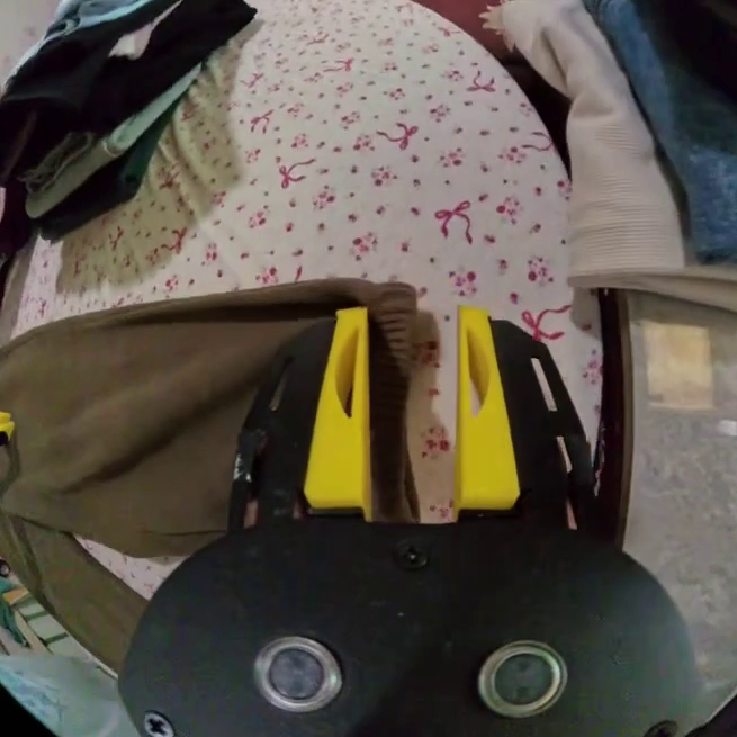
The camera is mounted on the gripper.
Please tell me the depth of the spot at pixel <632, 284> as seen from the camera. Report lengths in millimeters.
121
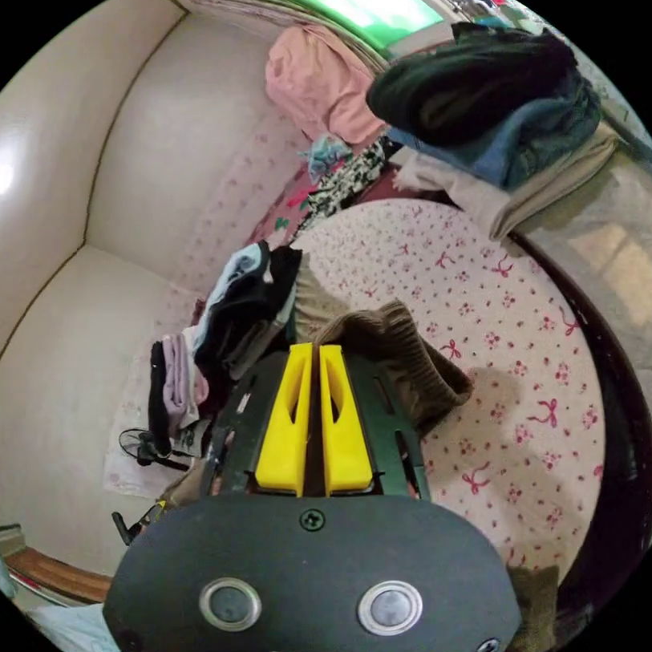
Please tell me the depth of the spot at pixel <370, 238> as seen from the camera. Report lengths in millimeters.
464
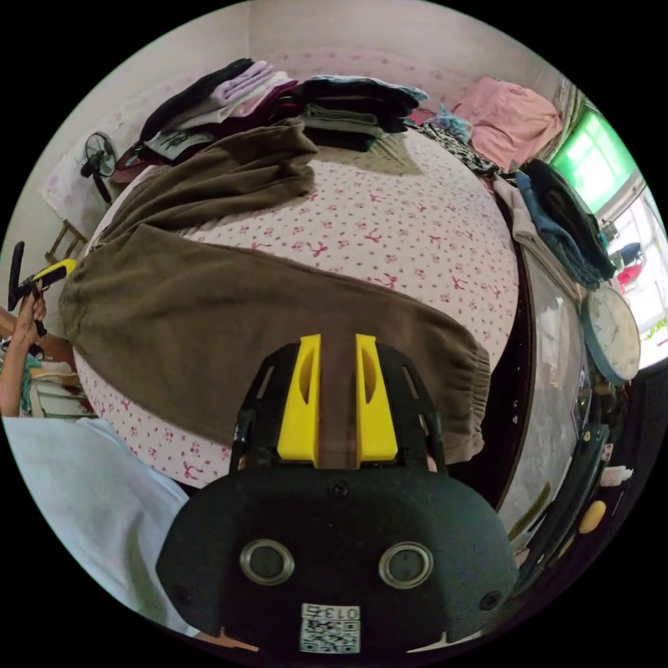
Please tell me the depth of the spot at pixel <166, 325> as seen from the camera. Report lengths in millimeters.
211
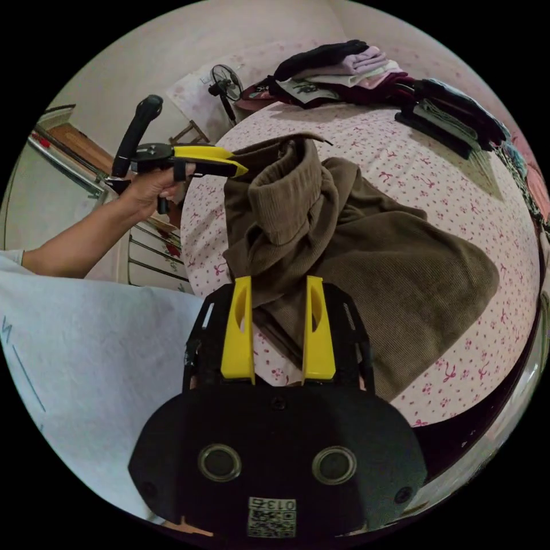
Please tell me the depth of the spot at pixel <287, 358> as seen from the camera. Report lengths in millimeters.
218
